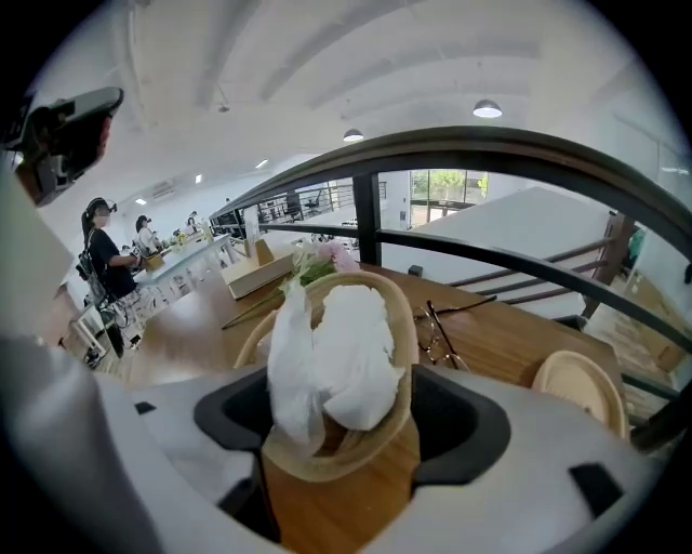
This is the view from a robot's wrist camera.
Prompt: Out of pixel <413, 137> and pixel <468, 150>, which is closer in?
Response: Pixel <468, 150> sits closer.

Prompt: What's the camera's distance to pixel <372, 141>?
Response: 12 inches from the camera.

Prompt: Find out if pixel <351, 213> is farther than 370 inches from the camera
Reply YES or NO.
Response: NO.

